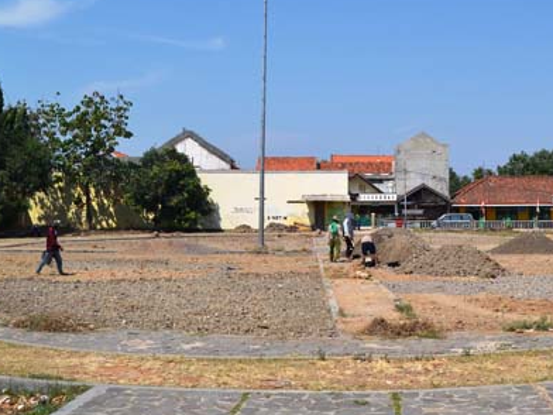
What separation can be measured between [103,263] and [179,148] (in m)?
52.6

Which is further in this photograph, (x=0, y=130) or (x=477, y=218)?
(x=477, y=218)

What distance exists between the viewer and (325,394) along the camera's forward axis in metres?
7.00

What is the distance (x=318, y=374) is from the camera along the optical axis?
7958 millimetres

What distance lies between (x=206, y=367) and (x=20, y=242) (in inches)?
1466

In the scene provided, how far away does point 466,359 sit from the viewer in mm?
8491

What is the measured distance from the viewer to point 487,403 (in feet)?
21.4

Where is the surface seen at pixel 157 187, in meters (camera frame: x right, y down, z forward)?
(-8.48, -1.48, 56.24)

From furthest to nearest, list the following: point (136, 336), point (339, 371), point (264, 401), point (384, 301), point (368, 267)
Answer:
point (368, 267), point (384, 301), point (136, 336), point (339, 371), point (264, 401)

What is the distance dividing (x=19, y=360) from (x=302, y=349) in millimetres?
3218

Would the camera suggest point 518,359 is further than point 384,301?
No

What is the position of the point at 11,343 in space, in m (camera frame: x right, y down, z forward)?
(-3.28, 1.70, 10.01)

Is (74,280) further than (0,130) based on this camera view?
No

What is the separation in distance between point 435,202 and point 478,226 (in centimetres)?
1003

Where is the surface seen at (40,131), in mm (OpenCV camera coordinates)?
(-17212, -5554, 58364)

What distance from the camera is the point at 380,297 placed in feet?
51.2

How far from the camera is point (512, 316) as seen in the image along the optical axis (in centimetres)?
1244

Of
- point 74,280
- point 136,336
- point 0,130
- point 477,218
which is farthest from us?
point 477,218

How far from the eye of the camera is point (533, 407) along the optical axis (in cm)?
634

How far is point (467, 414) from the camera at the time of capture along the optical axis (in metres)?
6.20

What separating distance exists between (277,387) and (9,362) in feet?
10.5

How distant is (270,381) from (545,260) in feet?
71.3

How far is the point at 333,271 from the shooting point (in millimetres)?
21729
